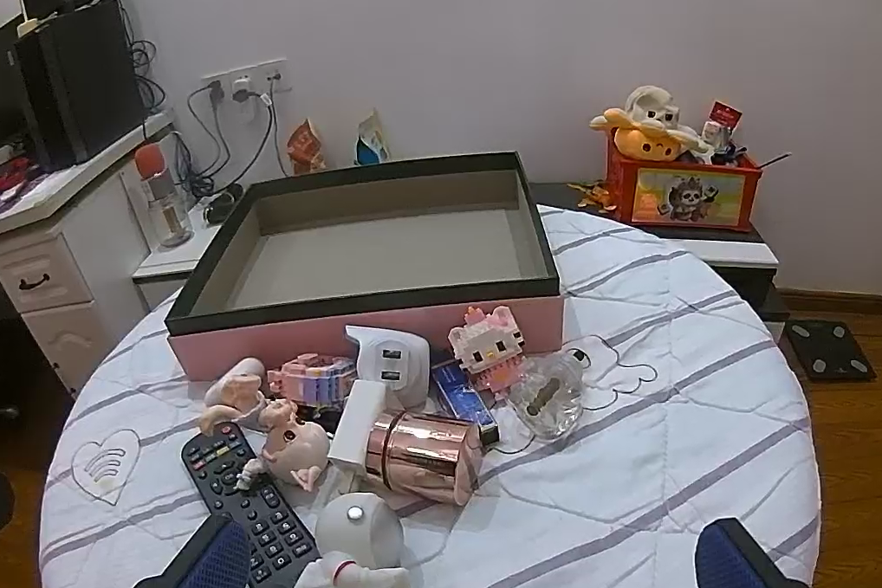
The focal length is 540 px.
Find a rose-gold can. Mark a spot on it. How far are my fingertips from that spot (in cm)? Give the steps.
Where the fingertips would meet: at (474, 518), depth ≈ 12.9 cm
Rose-gold can: at (428, 456), depth ≈ 26.7 cm
Ahead = object depth - fingertip depth = 26.7 - 12.9 = 13.8 cm
Right of the fingertips ≈ -2.2 cm
Down from the fingertips ≈ 0.6 cm
Distance = √(ahead² + right² + down²) = √(13.8² + (-2.2)² + 0.6²) = 14.0 cm
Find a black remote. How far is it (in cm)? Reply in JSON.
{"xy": [279, 542], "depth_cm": 26.0}
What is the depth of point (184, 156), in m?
1.240
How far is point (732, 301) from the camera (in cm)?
39.4
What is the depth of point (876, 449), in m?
1.075
